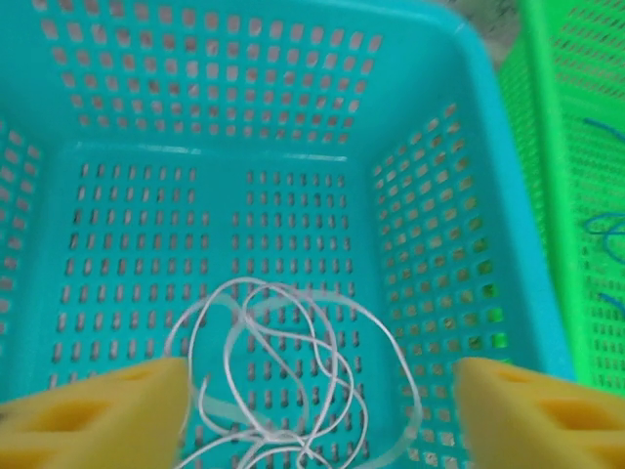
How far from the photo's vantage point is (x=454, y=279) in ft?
0.613

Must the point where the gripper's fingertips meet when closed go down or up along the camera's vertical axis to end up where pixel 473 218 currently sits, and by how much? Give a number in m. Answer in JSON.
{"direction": "up", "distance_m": 0.043}

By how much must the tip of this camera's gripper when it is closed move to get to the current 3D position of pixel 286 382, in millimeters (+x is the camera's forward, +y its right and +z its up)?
(121, -18, -48)

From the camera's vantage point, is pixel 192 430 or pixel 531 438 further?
pixel 192 430

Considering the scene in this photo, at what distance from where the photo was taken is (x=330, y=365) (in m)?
0.222

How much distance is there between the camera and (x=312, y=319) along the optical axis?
0.229 m

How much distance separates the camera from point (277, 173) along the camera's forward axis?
25.7 cm

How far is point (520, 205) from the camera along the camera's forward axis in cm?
16.4

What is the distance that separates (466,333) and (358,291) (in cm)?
7.8

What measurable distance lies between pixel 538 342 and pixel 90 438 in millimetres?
147

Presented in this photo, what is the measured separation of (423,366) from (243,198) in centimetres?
14.5

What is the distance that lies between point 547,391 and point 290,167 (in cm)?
21.0

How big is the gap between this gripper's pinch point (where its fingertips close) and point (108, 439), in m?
0.048

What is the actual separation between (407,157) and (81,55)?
181 millimetres

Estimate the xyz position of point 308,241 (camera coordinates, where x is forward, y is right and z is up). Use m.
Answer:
(0.247, -0.006, -0.004)

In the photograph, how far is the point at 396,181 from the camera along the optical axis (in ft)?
0.769

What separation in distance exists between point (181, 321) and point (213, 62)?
0.142m

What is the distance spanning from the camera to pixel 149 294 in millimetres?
216

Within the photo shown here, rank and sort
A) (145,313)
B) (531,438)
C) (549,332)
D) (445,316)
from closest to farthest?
(531,438), (549,332), (445,316), (145,313)

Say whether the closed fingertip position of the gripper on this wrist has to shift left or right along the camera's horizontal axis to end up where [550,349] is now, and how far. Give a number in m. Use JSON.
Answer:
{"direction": "right", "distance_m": 0.087}

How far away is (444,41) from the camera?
0.195m

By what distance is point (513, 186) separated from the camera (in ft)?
0.548

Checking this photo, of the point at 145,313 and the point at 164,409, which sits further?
the point at 145,313

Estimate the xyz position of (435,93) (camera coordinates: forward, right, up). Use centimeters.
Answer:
(20.7, 6.4, 7.7)

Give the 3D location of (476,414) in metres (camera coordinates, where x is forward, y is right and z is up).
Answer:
(0.083, 0.035, -0.039)

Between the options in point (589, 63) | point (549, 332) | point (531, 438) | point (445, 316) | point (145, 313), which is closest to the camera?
point (531, 438)

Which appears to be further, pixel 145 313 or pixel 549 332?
pixel 145 313
